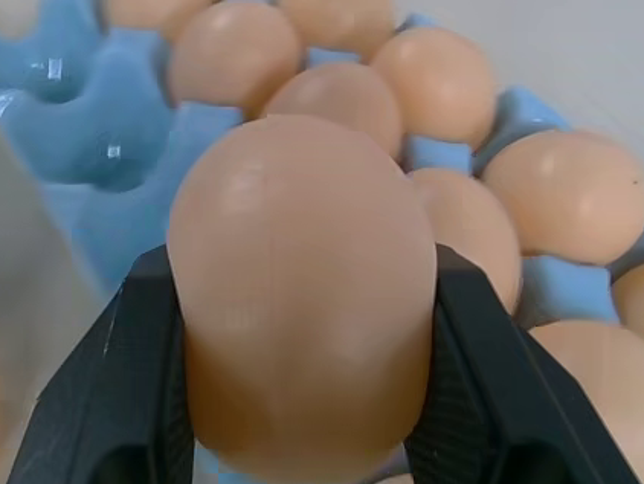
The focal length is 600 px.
Q: distance between the gripped egg at pixel (301, 283) and the point at (545, 243)? Write "skip" for anything that's not in the picture.
12.4cm.
Can you measure the point at (545, 368) to the point at (281, 313)?
2.9cm.
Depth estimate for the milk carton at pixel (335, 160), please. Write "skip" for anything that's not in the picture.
skip
Find the egg carton. Give the pixel, then the depth in cm. Write "skip" for anything that's not in the picture.
(86, 167), 18.3cm
